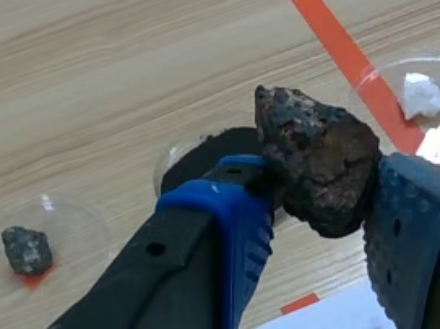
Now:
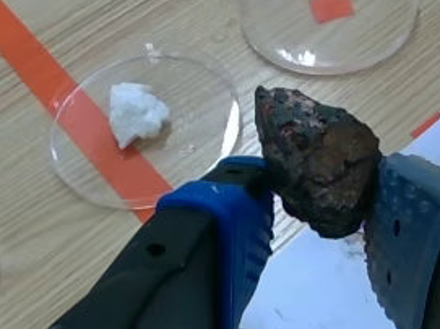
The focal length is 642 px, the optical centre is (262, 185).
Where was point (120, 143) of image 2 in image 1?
[406, 115]
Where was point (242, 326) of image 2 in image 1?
out of view
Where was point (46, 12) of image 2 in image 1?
[355, 13]
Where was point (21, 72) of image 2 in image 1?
[332, 52]
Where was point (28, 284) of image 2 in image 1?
hidden
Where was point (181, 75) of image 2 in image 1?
out of view
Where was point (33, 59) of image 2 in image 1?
[342, 44]
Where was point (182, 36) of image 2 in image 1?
out of view
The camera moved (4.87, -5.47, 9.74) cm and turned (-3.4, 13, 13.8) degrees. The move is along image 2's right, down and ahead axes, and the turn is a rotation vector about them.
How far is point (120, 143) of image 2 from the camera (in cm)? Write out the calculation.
In image 1: (406, 115)
Lens distortion: small
Without the rotation = (406, 115) rotated by (3.4, -13, -13.8) degrees = (235, 64)
Shift in x = 235 − 120 = 115 px
Pixels from centre = 235 − 262 = -27 px
Depth = (focal length × move right − pixels from centre × move ahead) / shift = (642 × 4.87 − (-27) × 9.74) / 115 = (3126.54 − (-262.98)) / 115 = 3389.52 / 115 = 29.5 cm
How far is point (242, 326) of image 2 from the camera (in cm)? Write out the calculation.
In image 1: out of view, so can't triangulate
Estimated depth ≈ 24.5 cm
